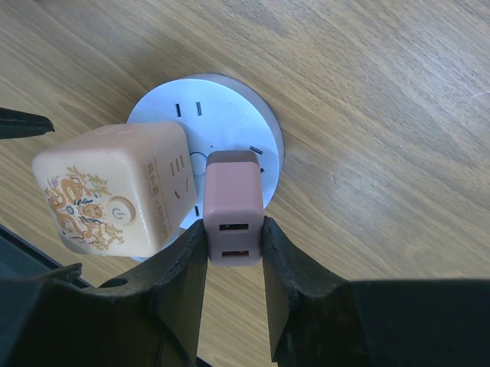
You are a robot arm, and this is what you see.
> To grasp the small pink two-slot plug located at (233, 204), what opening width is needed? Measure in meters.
Something like 0.025 m.
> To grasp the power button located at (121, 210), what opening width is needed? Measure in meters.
Something like 0.013 m.
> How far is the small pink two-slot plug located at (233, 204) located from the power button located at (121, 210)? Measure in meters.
Best guess: 0.051 m.
